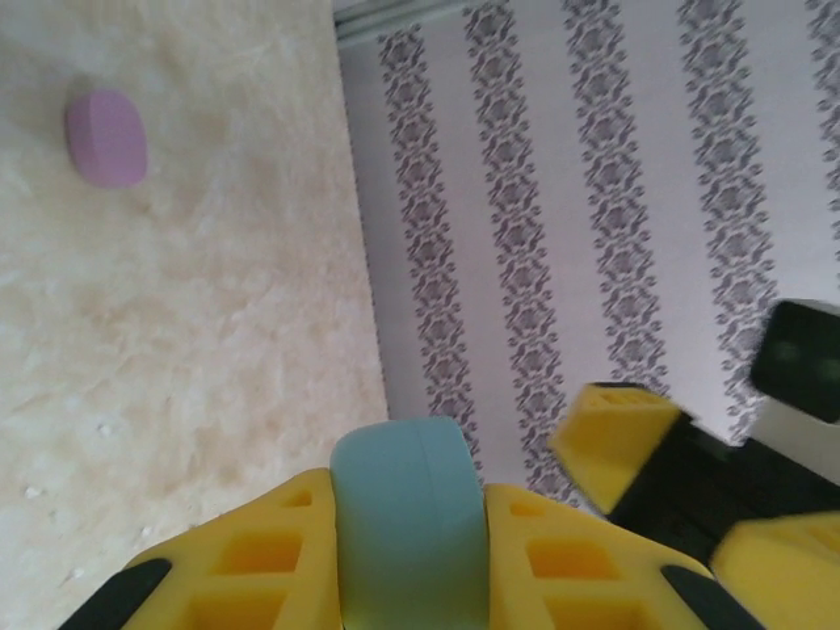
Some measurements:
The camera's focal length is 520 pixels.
gripper opening for the pink case at (x=105, y=138) (centimeters):
4
the pink case at (x=105, y=138) depth (from camera) (centimeters):
31
